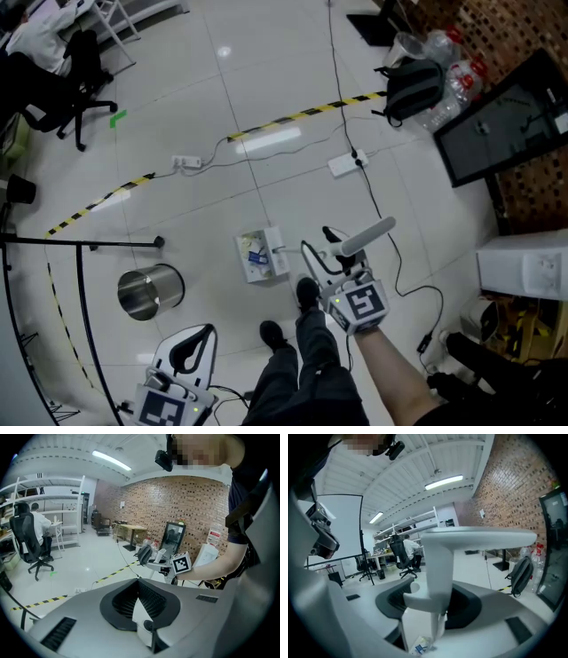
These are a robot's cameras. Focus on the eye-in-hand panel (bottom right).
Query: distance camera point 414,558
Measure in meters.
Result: 1.680 m
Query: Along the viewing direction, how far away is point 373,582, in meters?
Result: 0.668 m
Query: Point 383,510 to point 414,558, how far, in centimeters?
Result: 304.2 cm
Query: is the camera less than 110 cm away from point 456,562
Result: no
